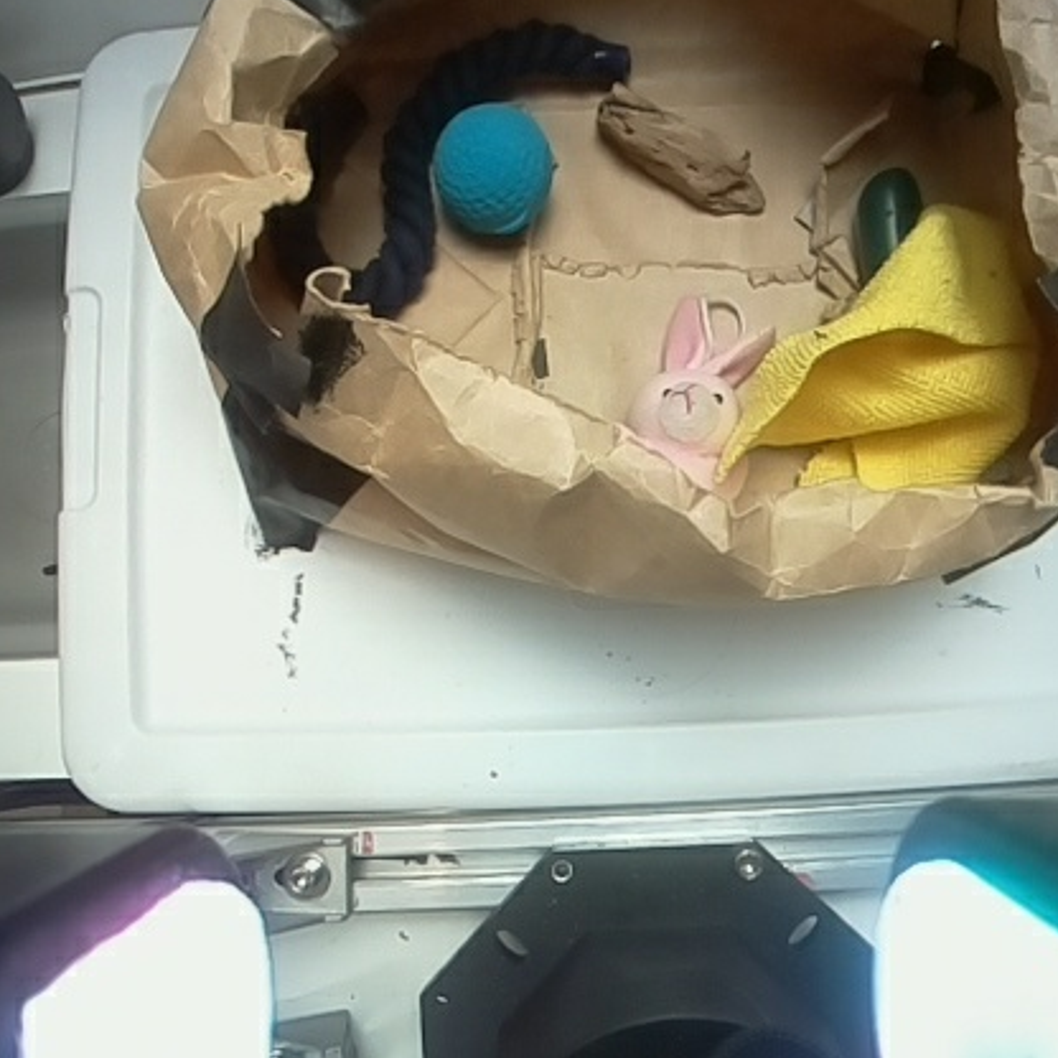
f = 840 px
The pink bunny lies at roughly 10 inches from the camera.
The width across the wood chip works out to 1 inch.
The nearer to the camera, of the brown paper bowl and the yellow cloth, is the brown paper bowl.
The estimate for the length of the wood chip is 3 inches.
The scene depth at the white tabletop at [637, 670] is 12 inches.
